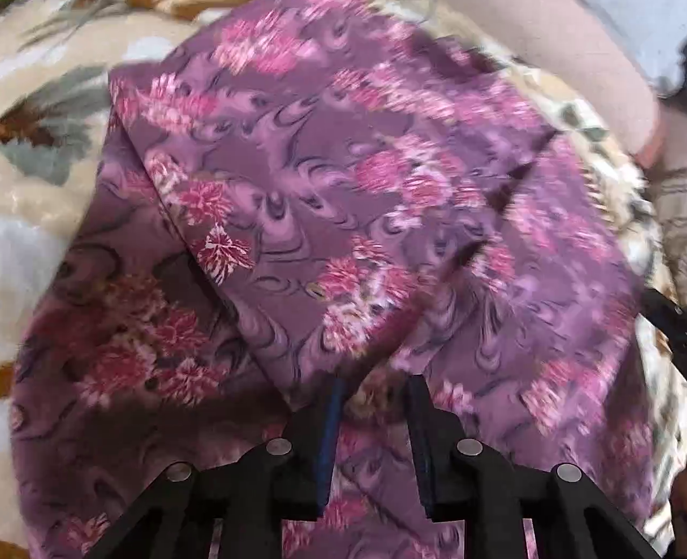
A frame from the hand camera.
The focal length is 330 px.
Estimate how far from the lens the surface at (213, 166) is. Report lengths in millimeters. Just the number. -> 131
Give the 3D distance separating the surface at (597, 102) and the surface at (98, 234). Report lengths in millimeters. Just the number. -> 701
Between the surface at (213, 166) and the surface at (440, 260), how far is it? Report lengths in millimeters. Just the number. -> 124
In this image, which is closer: the surface at (493, 495) or the surface at (597, 102)? -> surface at (493, 495)
